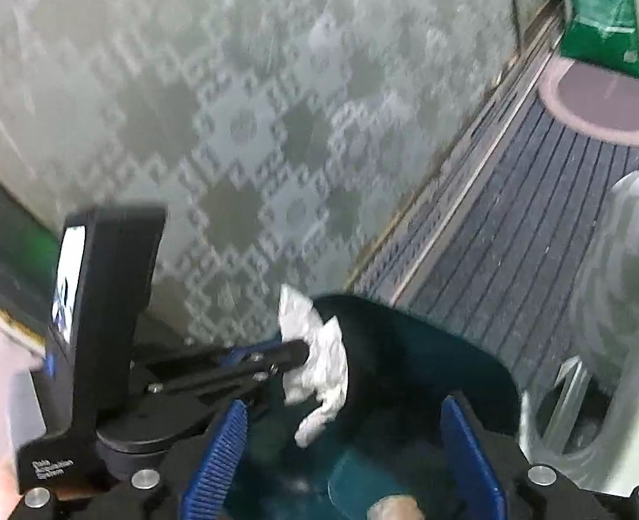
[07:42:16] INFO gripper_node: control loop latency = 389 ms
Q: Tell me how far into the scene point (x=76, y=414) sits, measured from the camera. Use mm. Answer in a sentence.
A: It's 113 millimetres away.
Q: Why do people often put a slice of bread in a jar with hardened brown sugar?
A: The sugar absorbs moisture from the bread and becomes soft again.
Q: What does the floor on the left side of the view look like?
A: It is a greyish-green floor with a worn, pale geometric pattern.
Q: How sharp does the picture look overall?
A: Somewhat soft and slightly blurry
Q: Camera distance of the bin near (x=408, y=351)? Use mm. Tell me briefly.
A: Approximately 375 millimetres.
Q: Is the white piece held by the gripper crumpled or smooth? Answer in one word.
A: Crumpled
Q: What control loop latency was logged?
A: 389 ms
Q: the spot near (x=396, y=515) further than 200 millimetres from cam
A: Yes
